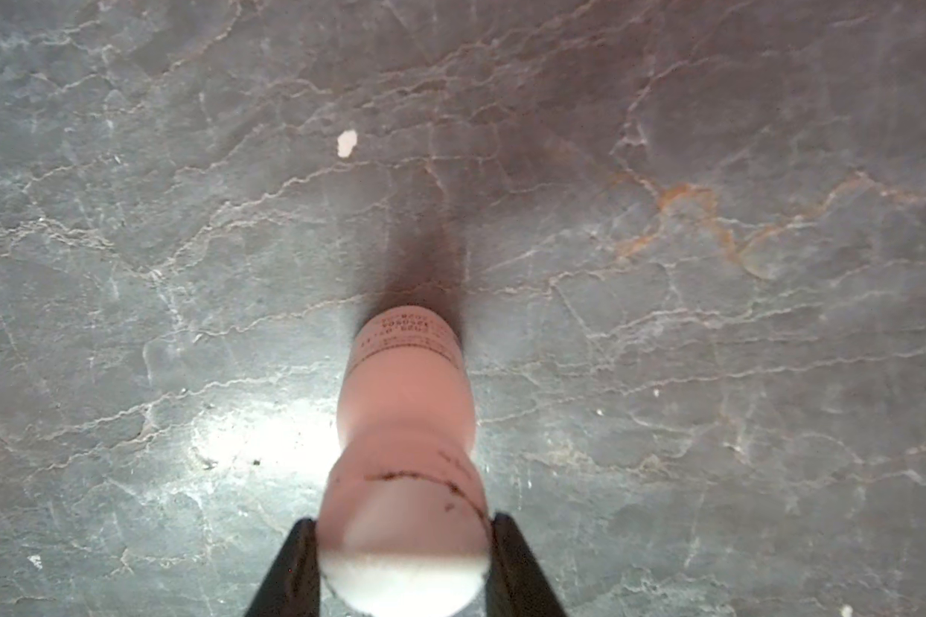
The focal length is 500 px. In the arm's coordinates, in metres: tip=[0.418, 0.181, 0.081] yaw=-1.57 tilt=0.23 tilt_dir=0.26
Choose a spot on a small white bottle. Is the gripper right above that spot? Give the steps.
Small white bottle: pixel (403, 388)
Where the gripper would land: (389, 551)
Gap right in the picture ≈ 0.002 m
Gap up in the picture ≈ 0.019 m
Picture right, in the arm's axes = (cos(yaw), sin(yaw)) = (cos(-1.57), sin(-1.57)) = (0.001, -1.000)
Picture up, in the arm's axes = (-sin(yaw), cos(yaw)) = (1.000, 0.001)
Move = gap right · picture right + gap up · picture up = 0.002 · (0.001, -1.000) + 0.019 · (1.000, 0.001) = (0.019, -0.002) m
Target = tip + move = (0.418, 0.181) + (0.019, -0.002) = (0.437, 0.179) m
Length of the move = √(0.019² + (-0.002)²) = 0.019 m
Lined up (within 0.02 m)? 0.019 < 0.02, so yes
